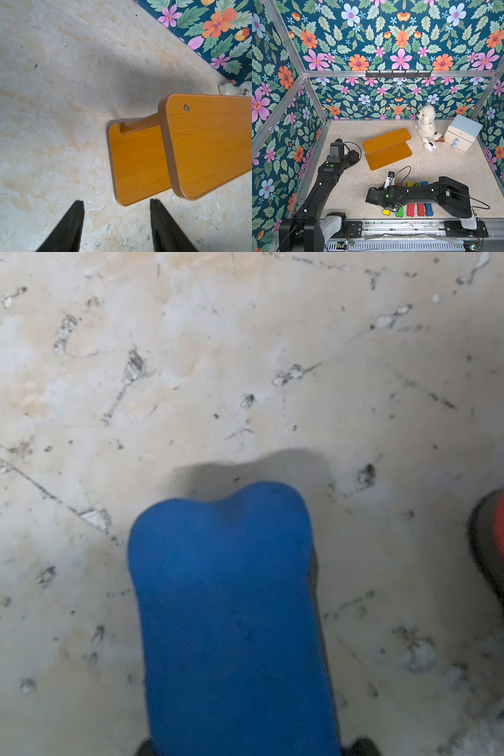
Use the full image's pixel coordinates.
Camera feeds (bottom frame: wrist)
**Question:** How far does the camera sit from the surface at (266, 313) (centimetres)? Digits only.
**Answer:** 12.5

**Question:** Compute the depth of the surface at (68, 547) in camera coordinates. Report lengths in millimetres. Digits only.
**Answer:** 127

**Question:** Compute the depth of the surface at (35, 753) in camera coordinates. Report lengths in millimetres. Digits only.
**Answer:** 125

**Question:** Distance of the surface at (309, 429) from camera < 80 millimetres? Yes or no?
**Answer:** no

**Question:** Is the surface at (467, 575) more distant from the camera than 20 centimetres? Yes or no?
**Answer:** no

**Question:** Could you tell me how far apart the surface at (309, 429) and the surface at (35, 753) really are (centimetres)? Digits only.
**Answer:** 9.6

